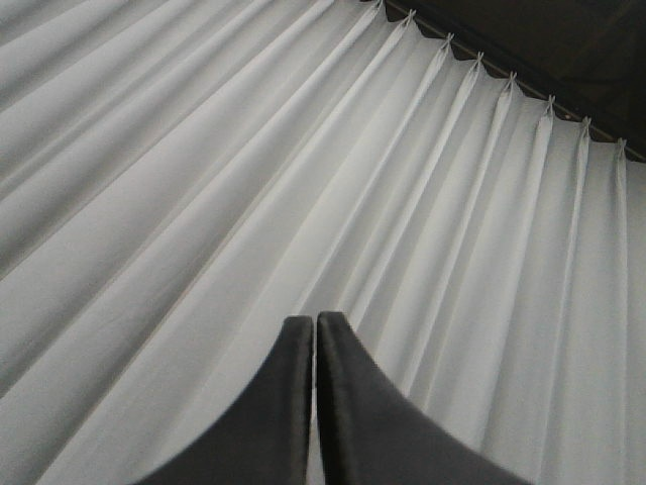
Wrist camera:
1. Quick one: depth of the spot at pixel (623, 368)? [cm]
~115.6 cm
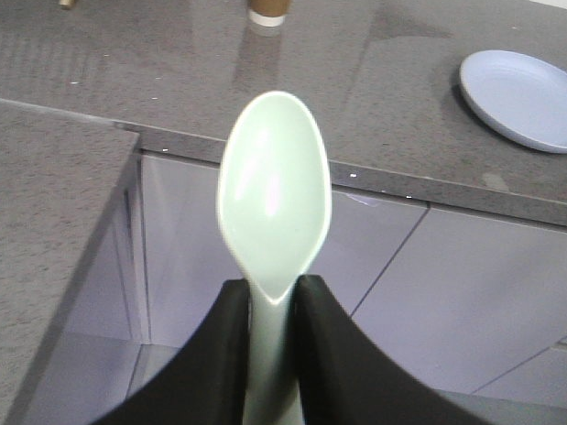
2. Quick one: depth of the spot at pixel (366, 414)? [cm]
~6.4 cm
